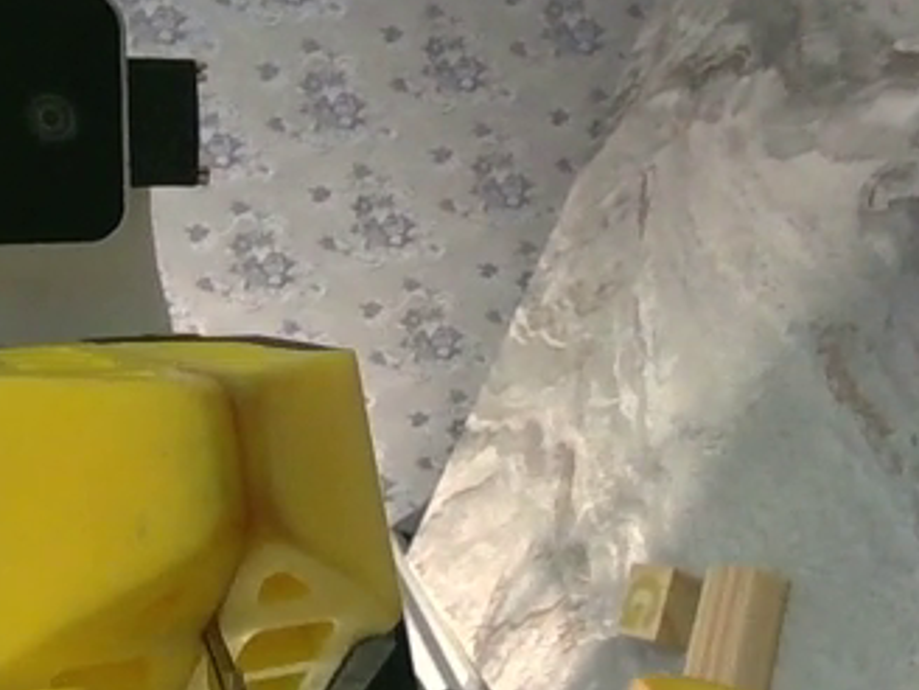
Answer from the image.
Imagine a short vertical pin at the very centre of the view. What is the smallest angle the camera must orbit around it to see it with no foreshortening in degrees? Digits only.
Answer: 18
